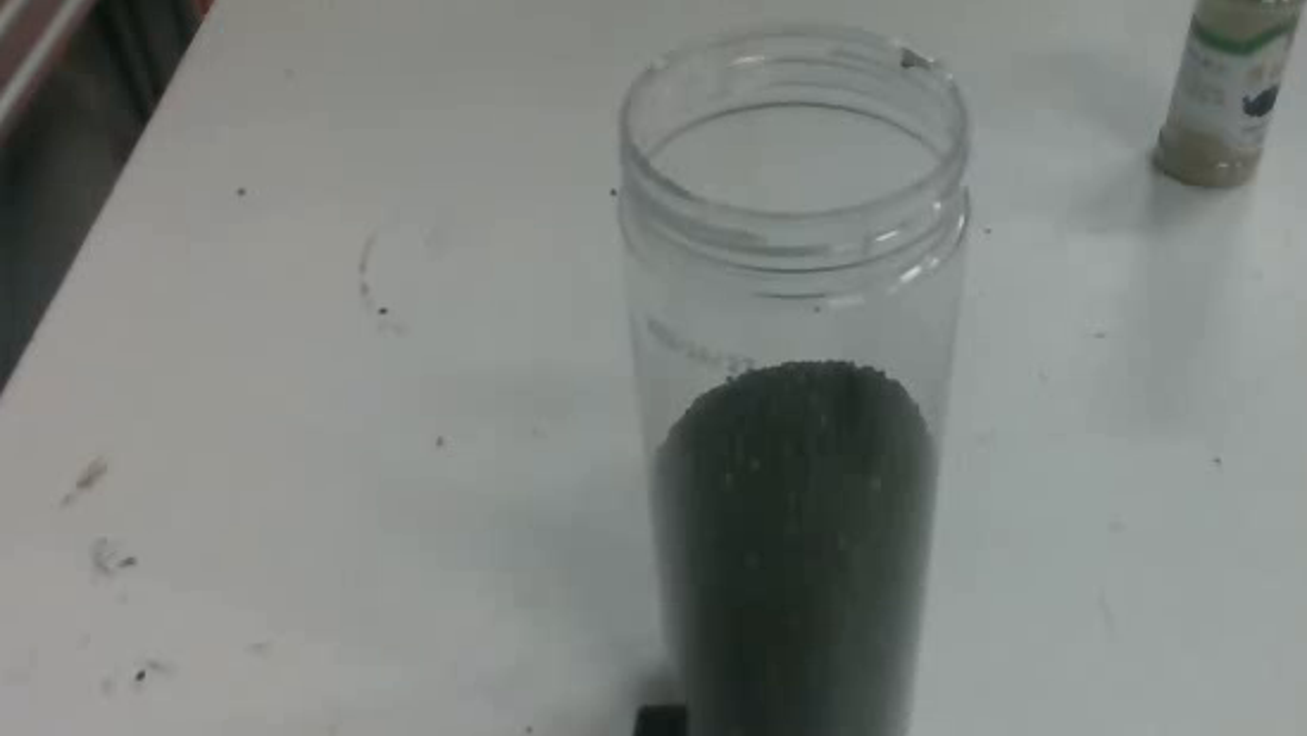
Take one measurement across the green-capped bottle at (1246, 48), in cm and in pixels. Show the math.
Physical span ≈ 3.5 cm
Edges: (1187, 34), (1287, 59)
Apparent span = √((1287 − 1187)² + (59 − 34)²) = 103 px
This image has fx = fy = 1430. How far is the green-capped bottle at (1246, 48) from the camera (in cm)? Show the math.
Depth = focal length × physical span ÷ apparent span = 1430 × 3.5 ÷ 103 = 48.6 cm
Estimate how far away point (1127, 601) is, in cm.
40.4
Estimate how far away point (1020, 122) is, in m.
0.573
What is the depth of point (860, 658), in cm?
32.0
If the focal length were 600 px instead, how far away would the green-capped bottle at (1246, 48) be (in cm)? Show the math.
Depth = focal length × physical span ÷ apparent span = 600 × 3.5 ÷ 103 = 20.4 cm
